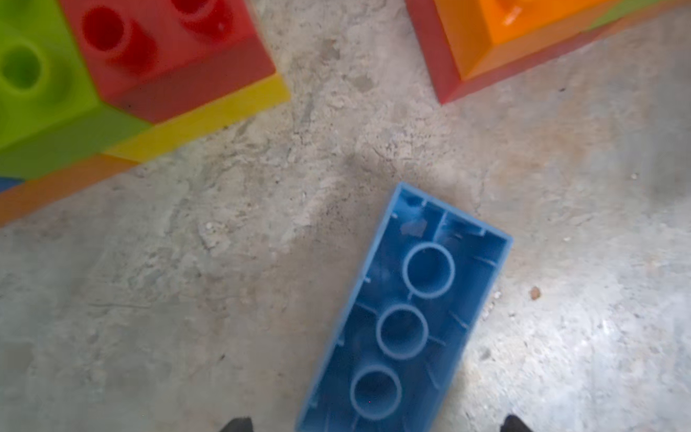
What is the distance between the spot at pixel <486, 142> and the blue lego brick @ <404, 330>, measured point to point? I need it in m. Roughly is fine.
about 0.06 meters
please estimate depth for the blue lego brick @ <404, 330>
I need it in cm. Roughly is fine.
about 9 centimeters
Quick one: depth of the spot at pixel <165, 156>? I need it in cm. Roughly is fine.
about 11 centimeters
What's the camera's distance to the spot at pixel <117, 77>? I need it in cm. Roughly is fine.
about 7 centimeters
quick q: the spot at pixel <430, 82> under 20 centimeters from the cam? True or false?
true
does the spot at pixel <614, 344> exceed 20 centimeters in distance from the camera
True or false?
false
